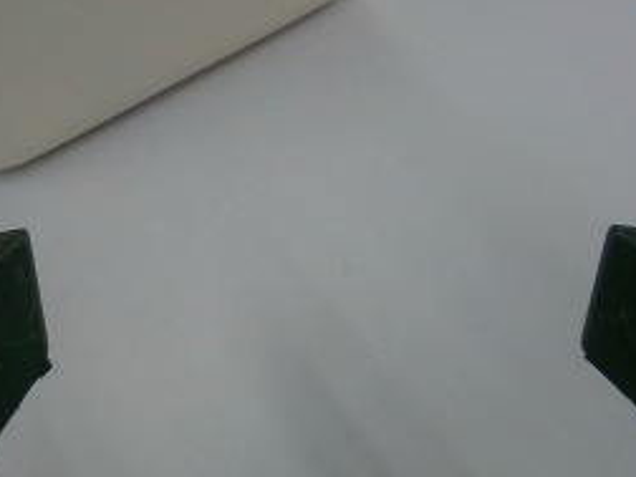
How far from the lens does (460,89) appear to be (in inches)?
10.86

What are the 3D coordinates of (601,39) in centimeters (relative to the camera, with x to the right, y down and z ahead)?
(14.6, -10.3, 29.9)

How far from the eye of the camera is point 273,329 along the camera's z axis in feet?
0.66

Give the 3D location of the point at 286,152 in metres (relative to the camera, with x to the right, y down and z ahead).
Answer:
(-0.015, -0.039, 0.251)

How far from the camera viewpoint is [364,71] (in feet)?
0.93

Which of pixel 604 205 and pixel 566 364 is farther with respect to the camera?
pixel 604 205

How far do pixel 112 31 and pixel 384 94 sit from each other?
129mm

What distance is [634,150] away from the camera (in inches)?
9.94

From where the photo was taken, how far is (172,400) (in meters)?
0.18

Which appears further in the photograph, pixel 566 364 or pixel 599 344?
pixel 566 364

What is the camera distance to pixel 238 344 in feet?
0.65

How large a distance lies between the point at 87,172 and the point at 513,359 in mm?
193

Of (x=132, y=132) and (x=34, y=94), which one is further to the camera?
(x=132, y=132)

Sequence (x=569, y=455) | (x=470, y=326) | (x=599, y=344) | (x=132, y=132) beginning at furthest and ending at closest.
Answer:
1. (x=132, y=132)
2. (x=470, y=326)
3. (x=569, y=455)
4. (x=599, y=344)

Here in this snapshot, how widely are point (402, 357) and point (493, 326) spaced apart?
3.6 cm

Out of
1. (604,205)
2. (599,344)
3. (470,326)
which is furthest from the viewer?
(604,205)

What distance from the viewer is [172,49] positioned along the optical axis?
0.25m

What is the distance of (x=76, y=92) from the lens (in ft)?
0.75

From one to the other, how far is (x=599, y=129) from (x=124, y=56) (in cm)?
21.4

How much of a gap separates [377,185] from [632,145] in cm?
11.5

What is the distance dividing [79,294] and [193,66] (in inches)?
4.90

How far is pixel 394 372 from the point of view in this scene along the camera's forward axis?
0.19 metres

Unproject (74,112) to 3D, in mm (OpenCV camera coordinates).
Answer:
(-108, -56, 236)
